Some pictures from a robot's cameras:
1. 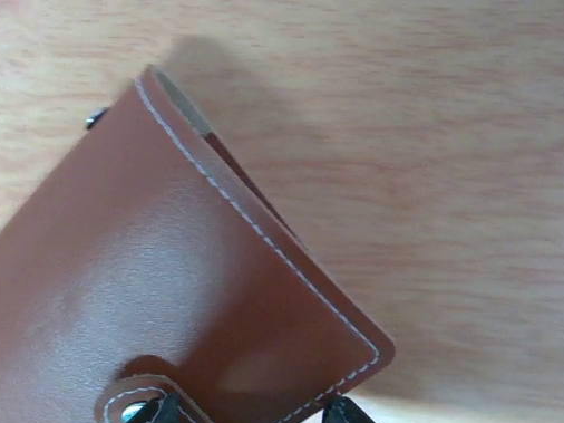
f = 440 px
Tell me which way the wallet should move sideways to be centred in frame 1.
right
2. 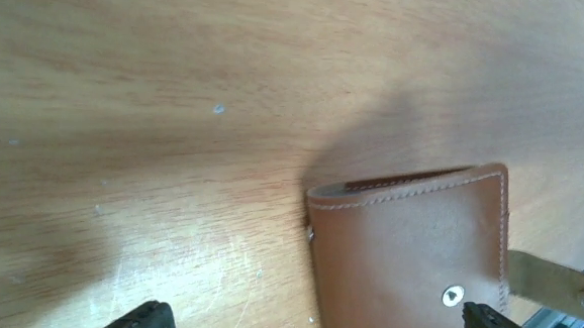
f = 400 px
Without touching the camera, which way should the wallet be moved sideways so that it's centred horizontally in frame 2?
left
